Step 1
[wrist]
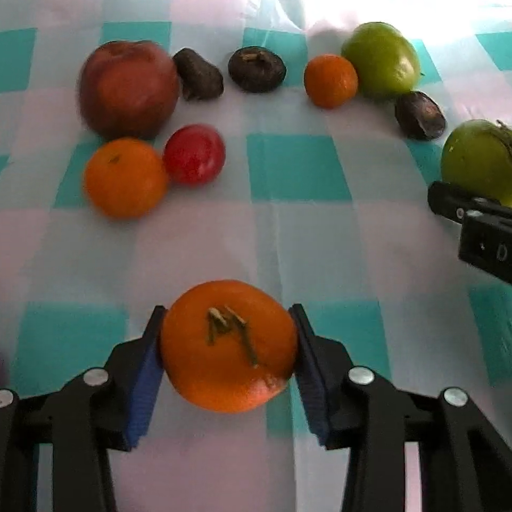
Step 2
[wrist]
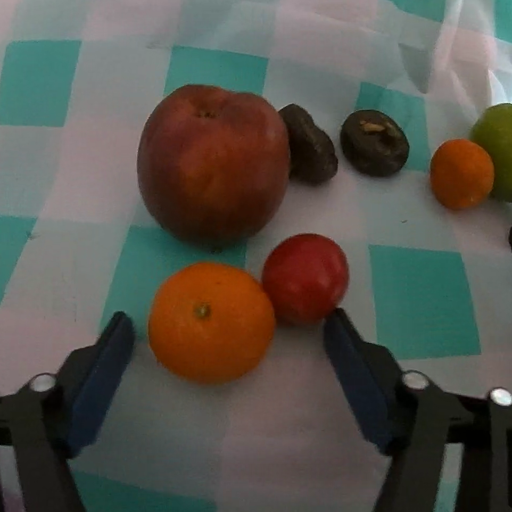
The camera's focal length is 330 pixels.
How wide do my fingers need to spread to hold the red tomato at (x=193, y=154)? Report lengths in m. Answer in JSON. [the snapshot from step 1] {"result_m": 0.03}
